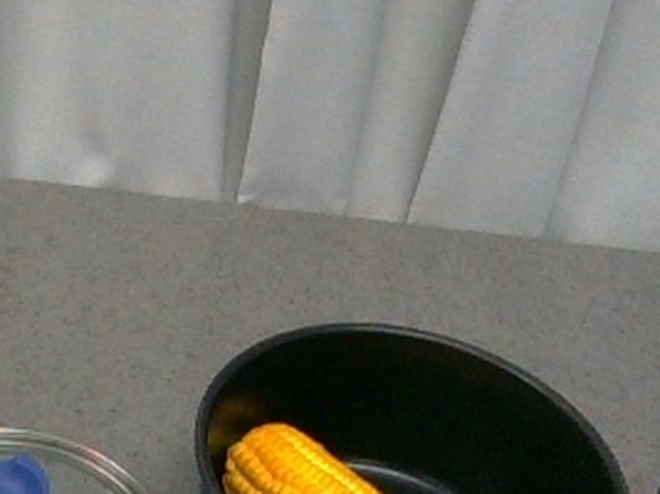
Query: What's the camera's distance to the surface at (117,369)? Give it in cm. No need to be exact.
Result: 55
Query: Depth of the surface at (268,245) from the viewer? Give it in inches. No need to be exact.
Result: 27
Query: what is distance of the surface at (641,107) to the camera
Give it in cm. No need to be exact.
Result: 72
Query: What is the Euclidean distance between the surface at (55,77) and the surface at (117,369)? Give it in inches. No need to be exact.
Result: 10
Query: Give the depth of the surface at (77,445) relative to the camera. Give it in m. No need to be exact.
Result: 0.48
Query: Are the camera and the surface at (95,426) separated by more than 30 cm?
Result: Yes.
